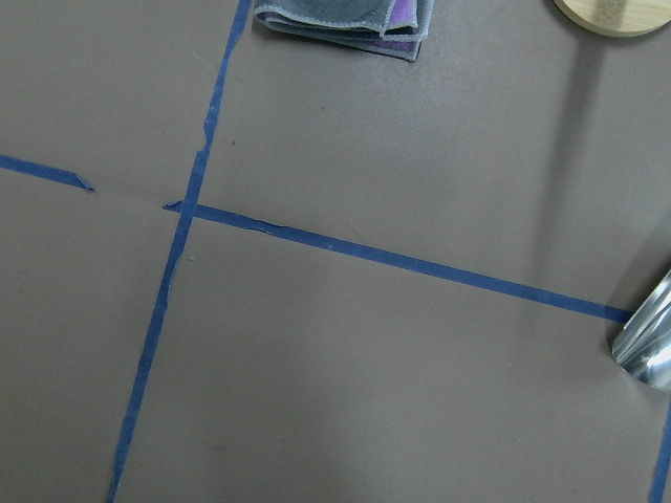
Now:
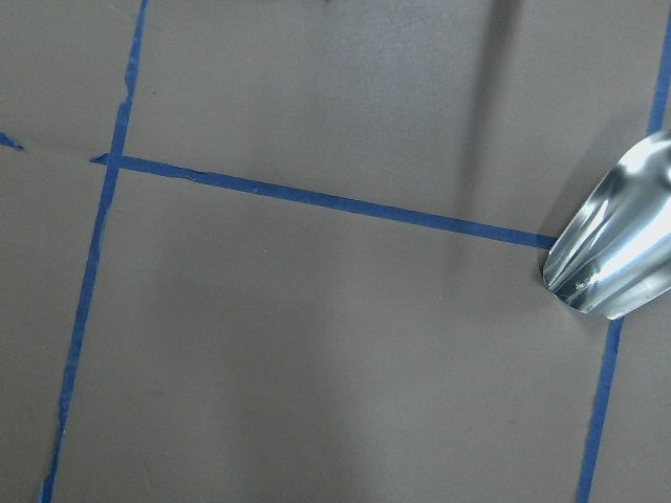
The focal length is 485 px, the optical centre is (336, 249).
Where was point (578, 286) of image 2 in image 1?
[645, 360]
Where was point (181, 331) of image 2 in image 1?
[247, 386]
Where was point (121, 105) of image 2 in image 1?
[198, 153]
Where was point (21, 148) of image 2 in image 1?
[92, 190]
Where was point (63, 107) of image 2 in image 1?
[138, 151]
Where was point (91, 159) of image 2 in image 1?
[165, 206]
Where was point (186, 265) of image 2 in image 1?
[255, 319]
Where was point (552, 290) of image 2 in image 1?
[619, 363]
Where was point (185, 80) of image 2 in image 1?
[265, 132]
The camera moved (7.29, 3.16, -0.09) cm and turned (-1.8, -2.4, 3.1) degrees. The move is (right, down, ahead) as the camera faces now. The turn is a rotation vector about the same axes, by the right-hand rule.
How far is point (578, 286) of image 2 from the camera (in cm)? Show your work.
Match in image 1: (645, 360)
Lens distortion: small
Without the rotation = (645, 360) rotated by (1.8, 2.4, -3.1) degrees = (678, 329)
Disparity in x = 678 - 578 = 100 px
Pixels from centre = 678 - 336 = 342 px
Depth = (focal length * move right - pixels from centre * move ahead) / disparity = (485 * 7.29 - 342 * (-0.09)) / 100 = (3535.65 - (-30.78)) / 100 = 3566.43 / 100 = 35.7 cm
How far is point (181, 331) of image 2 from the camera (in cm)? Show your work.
Match in image 1: (247, 386)
Lens distortion: small
Without the rotation = (247, 386) rotated by (1.8, 2.4, -3.1) degrees = (275, 373)
Disparity in x = 275 - 181 = 94 px
Pixels from centre = 275 - 336 = -61 px
Depth = (focal length * move right - pixels from centre * move ahead) / disparity = (485 * 7.29 - (-61) * (-0.09)) / 94 = (3535.65 - 5.49) / 94 = 3530.16 / 94 = 37.6 cm
